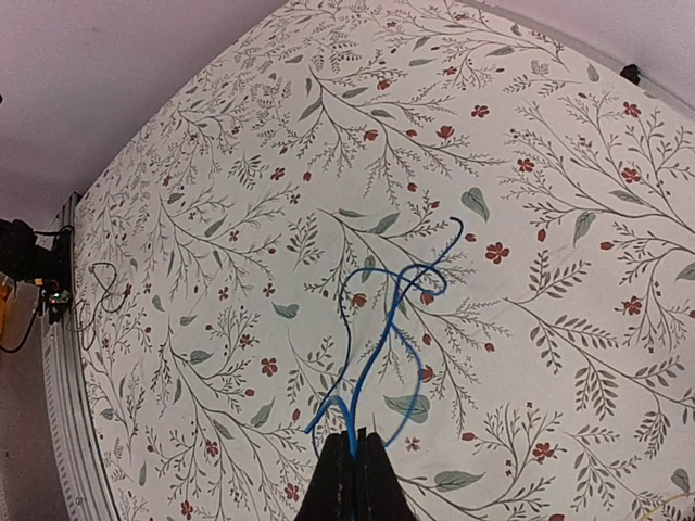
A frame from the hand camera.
| d_depth(the spot at 338,296, the spot at 610,483) | 13.2 cm |
| the spot at 290,255 depth (from camera) | 32.9 cm |
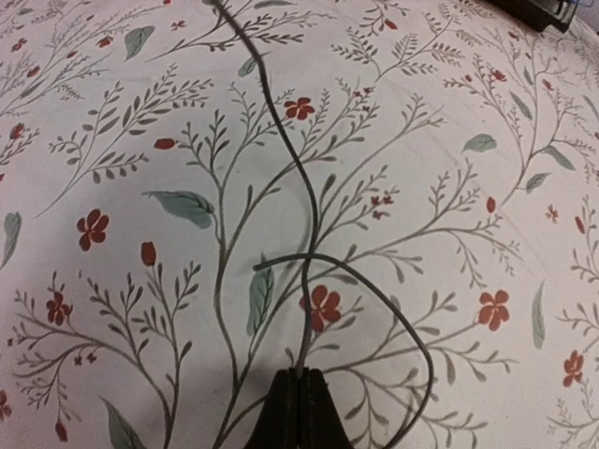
| the spot at 191,401 depth (from camera) | 9.3 cm |
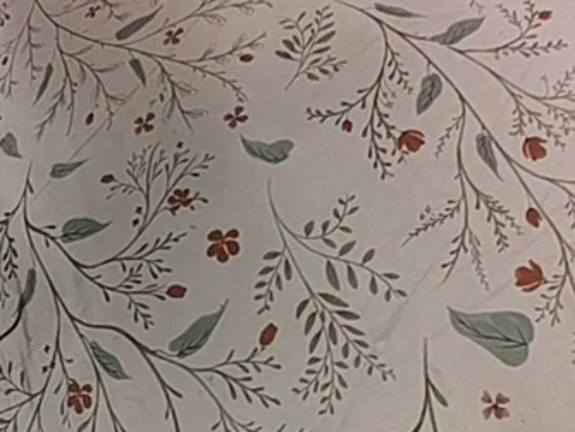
| the spot at 315,408 depth (from camera) | 21.2 cm |
